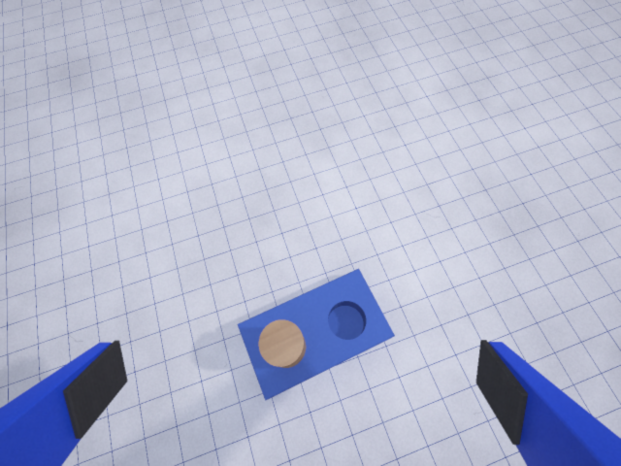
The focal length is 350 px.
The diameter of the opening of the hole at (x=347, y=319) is 1.7 cm.
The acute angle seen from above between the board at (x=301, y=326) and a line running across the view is 25 deg.
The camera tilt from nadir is 22 deg.
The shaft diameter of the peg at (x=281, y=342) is 1.7 cm.
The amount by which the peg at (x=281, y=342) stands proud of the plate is 2.2 cm.
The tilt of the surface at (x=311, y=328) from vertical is 90 deg.
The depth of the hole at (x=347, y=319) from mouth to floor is 1.1 cm.
